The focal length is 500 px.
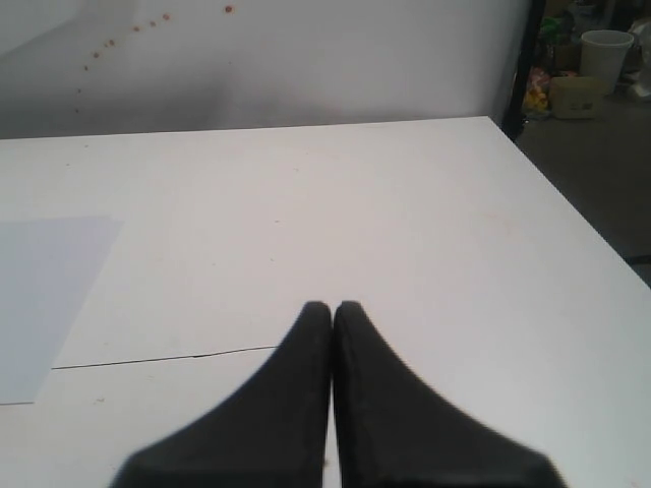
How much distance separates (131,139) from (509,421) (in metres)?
0.55

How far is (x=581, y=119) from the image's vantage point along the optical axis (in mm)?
2638

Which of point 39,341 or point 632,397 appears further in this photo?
point 39,341

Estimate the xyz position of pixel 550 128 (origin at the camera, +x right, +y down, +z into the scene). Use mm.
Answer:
(1134, -478, 2539)

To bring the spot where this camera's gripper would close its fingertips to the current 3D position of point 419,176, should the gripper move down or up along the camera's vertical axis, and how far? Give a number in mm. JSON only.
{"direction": "up", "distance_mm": 87}

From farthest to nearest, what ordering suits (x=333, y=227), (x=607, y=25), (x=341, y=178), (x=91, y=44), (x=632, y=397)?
(x=607, y=25), (x=91, y=44), (x=341, y=178), (x=333, y=227), (x=632, y=397)

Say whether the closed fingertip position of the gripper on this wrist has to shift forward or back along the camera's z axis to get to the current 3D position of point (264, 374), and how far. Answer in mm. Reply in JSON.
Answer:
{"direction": "back", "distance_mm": 39}

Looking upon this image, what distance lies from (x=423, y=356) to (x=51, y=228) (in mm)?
367

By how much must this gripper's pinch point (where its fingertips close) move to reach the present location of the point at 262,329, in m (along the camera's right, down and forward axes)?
(-0.047, 0.044, 0.247)

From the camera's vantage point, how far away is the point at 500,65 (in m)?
0.72

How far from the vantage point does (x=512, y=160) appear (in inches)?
23.40

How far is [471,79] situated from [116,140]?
0.50 meters

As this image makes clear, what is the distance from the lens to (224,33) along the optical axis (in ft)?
2.21

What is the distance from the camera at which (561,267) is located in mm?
425

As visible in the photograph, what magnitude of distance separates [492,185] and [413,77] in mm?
248

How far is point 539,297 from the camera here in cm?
39.5

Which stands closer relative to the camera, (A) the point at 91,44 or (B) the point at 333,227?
(B) the point at 333,227

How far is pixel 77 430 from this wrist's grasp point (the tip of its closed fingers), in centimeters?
25.1

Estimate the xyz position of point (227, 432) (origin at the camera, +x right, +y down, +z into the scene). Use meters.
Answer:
(-0.012, 0.026, 0.062)

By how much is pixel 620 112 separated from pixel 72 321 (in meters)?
3.01

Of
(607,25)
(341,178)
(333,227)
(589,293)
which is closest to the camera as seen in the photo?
(589,293)

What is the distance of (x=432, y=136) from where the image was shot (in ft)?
2.15

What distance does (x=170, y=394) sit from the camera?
322 mm

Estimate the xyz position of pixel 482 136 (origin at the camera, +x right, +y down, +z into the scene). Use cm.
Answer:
(20.4, -11.3, 65.3)

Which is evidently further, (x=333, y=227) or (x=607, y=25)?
(x=607, y=25)

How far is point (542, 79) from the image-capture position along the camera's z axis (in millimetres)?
2887

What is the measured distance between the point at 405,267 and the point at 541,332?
0.380ft
